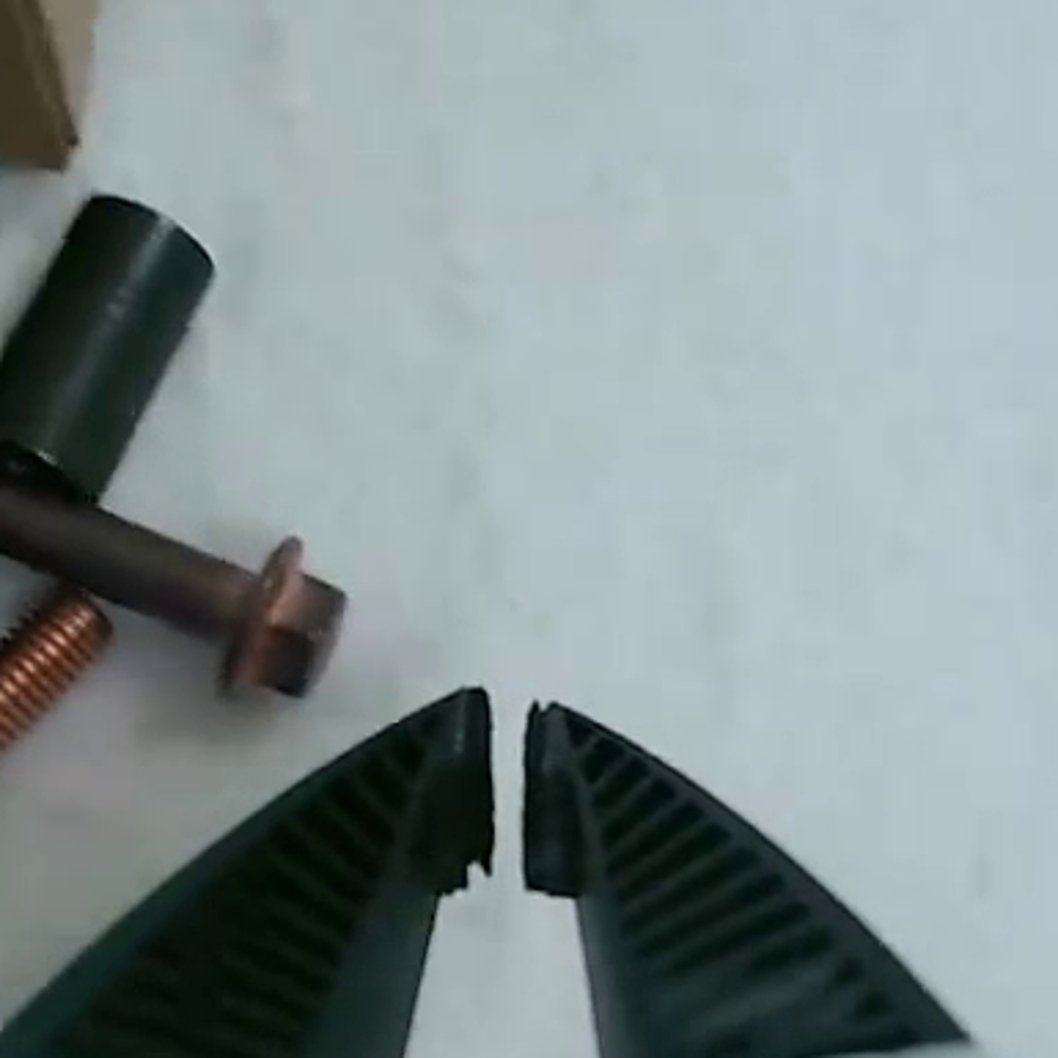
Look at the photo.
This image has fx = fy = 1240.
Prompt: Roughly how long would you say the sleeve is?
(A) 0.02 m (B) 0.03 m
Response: B

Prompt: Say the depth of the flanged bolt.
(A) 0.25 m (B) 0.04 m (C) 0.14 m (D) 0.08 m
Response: C

